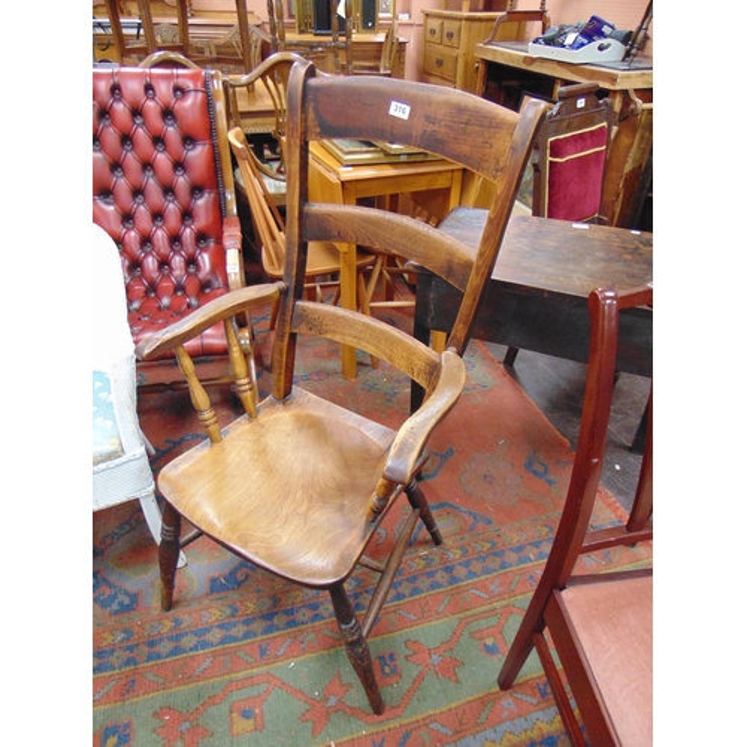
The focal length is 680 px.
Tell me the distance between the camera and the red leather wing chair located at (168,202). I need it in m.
1.90 metres
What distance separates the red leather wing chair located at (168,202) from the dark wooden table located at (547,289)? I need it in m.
1.07 metres
